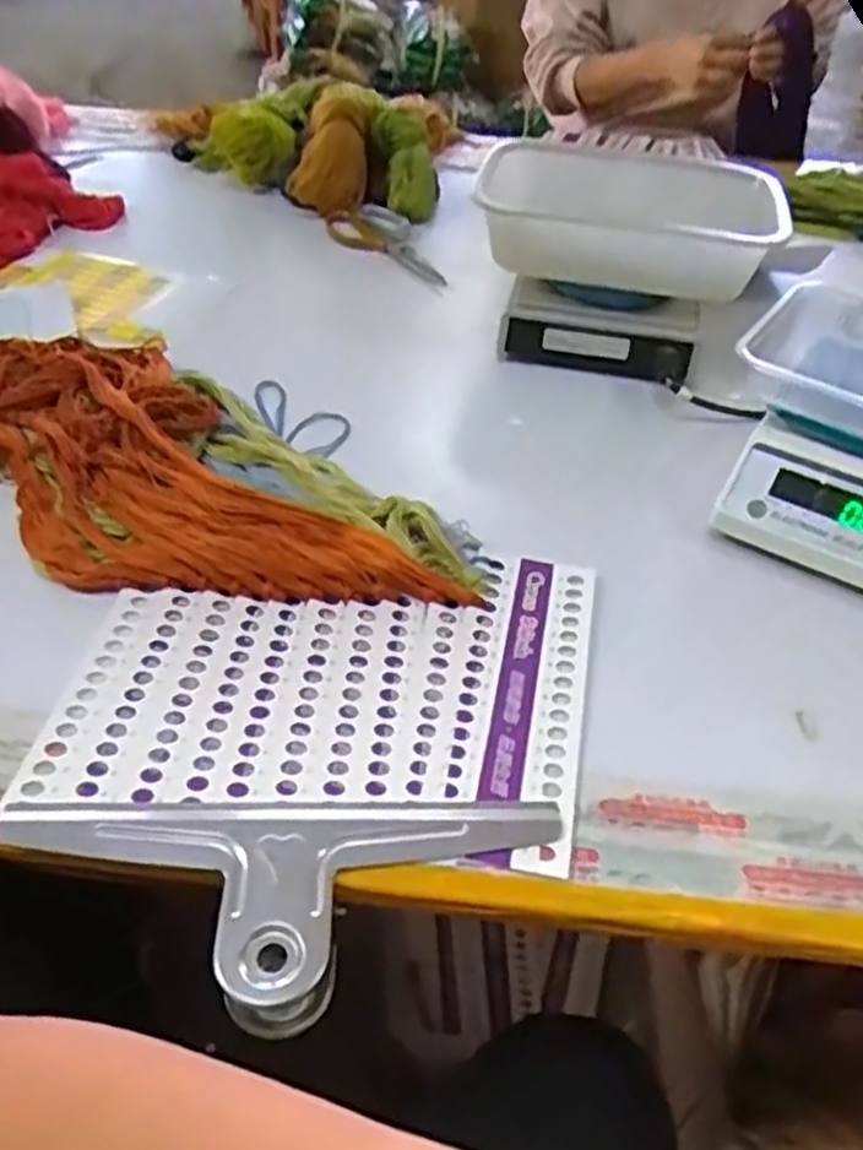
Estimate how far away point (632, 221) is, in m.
0.801
